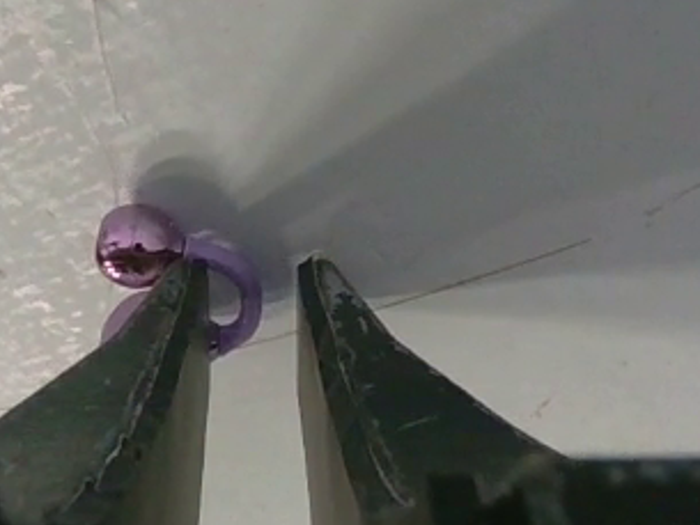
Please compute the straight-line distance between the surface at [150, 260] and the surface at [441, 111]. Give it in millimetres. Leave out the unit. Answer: 53
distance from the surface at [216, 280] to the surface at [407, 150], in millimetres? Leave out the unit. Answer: 42
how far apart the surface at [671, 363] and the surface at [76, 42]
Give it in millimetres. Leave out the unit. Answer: 95
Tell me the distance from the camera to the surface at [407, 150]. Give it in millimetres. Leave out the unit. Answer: 131
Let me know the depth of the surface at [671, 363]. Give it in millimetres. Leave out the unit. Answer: 147
